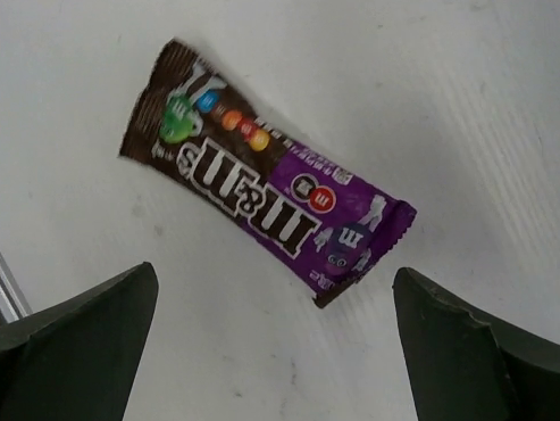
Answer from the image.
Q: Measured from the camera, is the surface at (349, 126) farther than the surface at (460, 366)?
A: Yes
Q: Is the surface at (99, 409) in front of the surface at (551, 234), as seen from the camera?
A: Yes
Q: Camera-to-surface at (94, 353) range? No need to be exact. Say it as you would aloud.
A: Ten centimetres
